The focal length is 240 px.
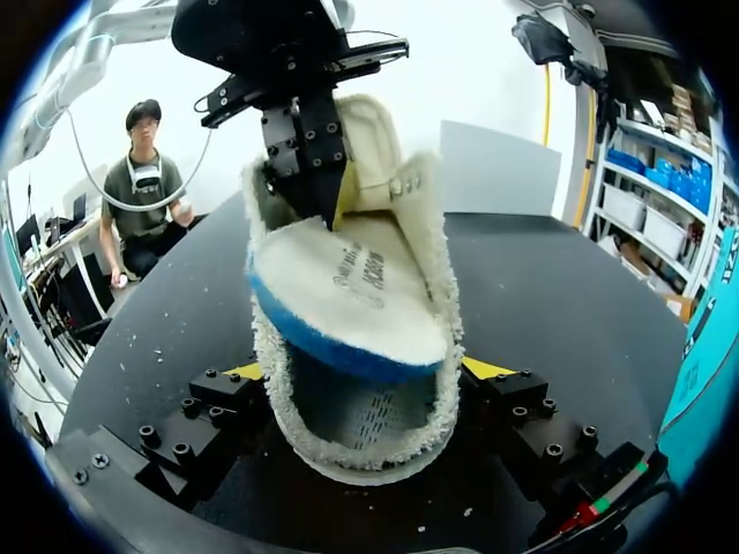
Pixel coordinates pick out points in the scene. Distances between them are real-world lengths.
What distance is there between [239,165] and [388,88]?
40.71 inches

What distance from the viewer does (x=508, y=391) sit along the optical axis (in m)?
0.07

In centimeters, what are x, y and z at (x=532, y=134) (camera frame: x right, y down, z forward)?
(125.8, -109.2, 135.6)

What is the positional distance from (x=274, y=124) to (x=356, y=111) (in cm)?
4.8

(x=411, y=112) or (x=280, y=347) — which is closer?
(x=280, y=347)

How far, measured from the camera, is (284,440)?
0.08 meters

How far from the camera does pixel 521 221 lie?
0.35 m

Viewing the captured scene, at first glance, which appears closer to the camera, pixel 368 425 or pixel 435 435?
pixel 435 435

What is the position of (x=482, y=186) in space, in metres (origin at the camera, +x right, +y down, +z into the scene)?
(0.175, -0.139, 0.340)

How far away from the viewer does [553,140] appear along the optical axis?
3.418ft

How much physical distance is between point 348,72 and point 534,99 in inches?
76.20

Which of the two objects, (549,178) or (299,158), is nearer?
(299,158)

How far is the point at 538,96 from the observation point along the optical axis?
1060 millimetres

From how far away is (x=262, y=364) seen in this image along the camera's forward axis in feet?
0.23

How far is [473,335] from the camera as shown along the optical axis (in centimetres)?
14.3

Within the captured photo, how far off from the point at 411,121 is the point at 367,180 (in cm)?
151.6

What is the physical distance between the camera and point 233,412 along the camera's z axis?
2.40 inches
